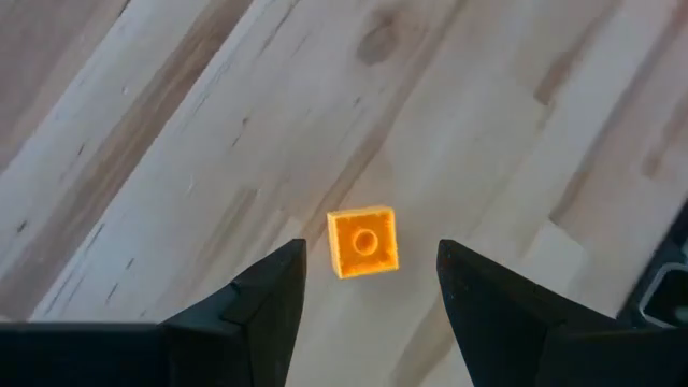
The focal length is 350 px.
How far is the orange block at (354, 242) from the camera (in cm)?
18.3
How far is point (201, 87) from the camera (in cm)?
17.7
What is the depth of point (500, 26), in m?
0.213
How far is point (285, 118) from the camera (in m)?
0.188
